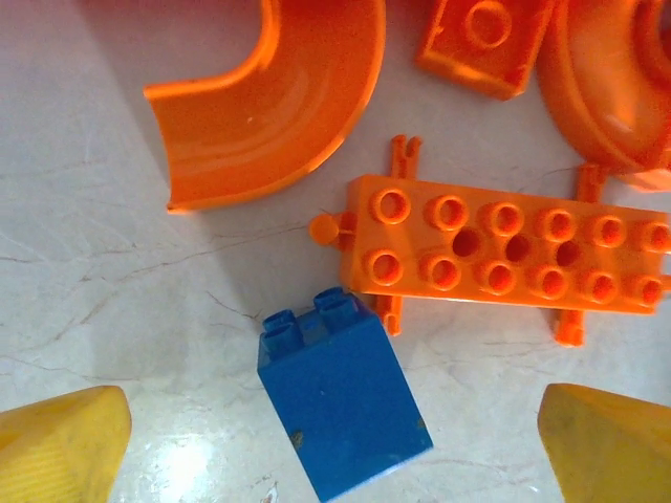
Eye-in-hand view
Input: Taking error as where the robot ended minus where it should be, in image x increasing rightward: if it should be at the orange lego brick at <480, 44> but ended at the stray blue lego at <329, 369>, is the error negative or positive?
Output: Negative
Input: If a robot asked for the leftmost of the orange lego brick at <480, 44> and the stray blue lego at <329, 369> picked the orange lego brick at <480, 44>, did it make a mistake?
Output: Yes
